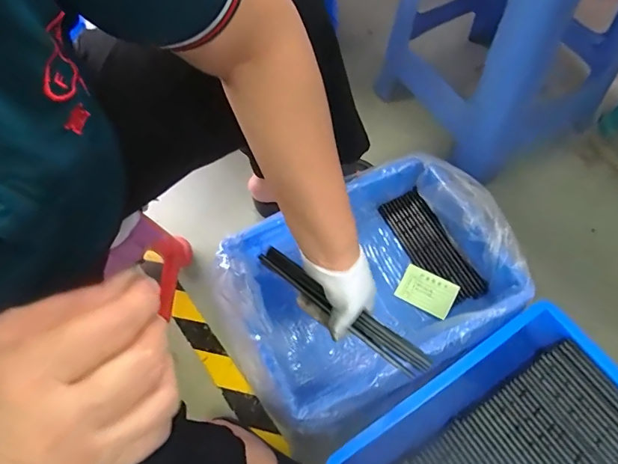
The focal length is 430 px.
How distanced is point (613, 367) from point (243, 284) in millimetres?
534

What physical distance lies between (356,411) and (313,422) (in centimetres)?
6.4

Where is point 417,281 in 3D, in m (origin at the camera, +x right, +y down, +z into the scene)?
(0.193, 0.088, 0.757)

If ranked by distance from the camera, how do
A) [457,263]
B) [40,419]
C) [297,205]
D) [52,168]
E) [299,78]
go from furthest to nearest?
[457,263], [297,205], [299,78], [52,168], [40,419]

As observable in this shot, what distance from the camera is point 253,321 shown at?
24.66 inches

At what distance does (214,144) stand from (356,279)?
0.928 ft

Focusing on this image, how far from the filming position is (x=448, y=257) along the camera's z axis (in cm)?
76.5

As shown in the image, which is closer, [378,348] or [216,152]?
[378,348]

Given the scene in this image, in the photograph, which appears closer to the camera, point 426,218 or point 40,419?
point 40,419

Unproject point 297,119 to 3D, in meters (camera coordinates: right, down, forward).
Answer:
(-0.010, -0.094, 0.354)

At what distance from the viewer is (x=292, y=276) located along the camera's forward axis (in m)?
0.51

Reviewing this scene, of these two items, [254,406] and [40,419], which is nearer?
[40,419]

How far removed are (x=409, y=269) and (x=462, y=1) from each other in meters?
0.61

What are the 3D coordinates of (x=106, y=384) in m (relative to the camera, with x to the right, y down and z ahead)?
(-0.088, 0.067, 0.186)

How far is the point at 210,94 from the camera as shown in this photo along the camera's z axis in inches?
21.18

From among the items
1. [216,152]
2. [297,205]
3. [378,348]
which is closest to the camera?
[297,205]

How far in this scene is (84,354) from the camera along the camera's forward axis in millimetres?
183

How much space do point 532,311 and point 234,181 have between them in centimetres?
63.2

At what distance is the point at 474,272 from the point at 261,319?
38.0 centimetres

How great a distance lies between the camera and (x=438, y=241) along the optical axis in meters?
0.78

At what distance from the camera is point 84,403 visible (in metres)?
0.18

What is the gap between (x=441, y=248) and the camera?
2.540ft

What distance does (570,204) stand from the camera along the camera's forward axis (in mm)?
795
